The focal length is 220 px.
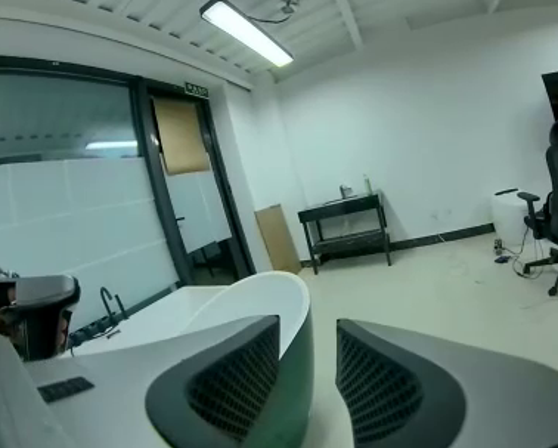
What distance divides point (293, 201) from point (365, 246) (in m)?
1.109

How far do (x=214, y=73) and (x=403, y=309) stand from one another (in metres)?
2.999

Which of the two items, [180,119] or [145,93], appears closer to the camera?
[145,93]

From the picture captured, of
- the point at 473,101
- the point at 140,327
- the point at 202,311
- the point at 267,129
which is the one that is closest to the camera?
the point at 202,311

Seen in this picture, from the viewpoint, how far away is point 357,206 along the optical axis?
7.318 feet

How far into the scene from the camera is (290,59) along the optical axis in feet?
6.409

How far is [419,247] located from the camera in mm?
2377

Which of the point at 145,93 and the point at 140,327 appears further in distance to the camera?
the point at 145,93

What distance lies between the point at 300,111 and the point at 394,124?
1.251 meters

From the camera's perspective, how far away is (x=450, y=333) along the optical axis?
1.055 meters

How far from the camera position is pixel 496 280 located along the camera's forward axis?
1232 millimetres

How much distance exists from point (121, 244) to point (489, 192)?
11.989 feet

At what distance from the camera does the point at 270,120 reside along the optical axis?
109.91 inches

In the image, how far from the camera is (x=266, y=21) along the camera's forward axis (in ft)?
4.600

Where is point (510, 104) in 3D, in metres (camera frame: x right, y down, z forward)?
(2.513, -1.314, 1.469)

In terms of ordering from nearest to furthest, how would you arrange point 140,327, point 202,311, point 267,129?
point 202,311
point 140,327
point 267,129

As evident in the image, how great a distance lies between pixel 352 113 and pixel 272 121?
104.5cm

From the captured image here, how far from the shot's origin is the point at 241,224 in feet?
8.796

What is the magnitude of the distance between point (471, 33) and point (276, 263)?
362.6 centimetres

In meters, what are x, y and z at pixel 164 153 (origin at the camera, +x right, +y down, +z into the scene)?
(-1.121, -0.666, 2.021)

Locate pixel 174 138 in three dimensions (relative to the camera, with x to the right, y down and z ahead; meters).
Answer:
(-1.085, -0.857, 2.132)

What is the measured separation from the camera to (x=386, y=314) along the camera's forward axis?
1520 mm

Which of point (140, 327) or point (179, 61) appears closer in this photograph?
point (140, 327)
